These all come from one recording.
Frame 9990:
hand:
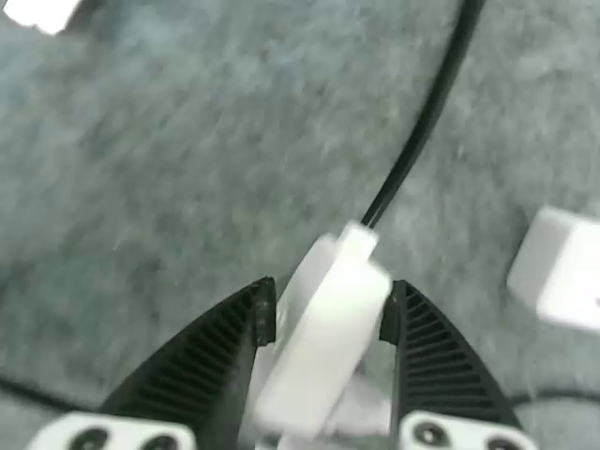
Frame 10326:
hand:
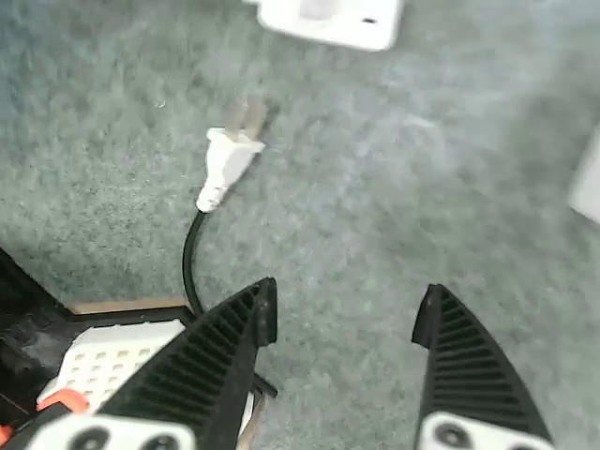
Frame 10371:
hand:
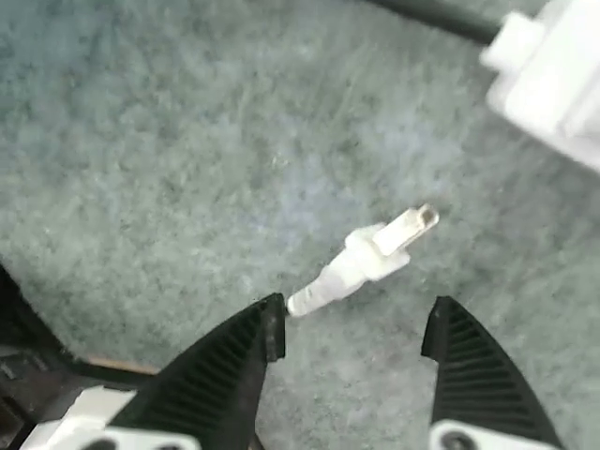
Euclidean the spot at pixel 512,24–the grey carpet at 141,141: 10 cm
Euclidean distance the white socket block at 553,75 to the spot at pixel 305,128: 6 cm
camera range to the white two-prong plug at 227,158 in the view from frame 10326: 17 cm
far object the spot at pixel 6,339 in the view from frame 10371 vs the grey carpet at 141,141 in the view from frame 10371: the spot at pixel 6,339 in the view from frame 10371
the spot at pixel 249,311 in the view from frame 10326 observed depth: 11 cm
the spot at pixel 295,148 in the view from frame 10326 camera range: 19 cm
